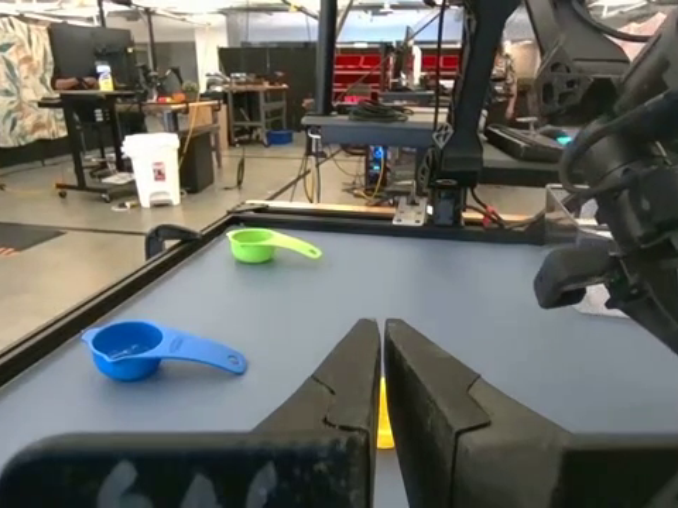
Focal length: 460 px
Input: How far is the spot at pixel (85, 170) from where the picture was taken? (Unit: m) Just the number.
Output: 4.66
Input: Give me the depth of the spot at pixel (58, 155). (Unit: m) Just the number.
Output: 5.61
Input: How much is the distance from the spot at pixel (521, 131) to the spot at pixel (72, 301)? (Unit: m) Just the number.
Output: 2.31
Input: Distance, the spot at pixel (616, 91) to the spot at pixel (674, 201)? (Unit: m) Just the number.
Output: 0.11
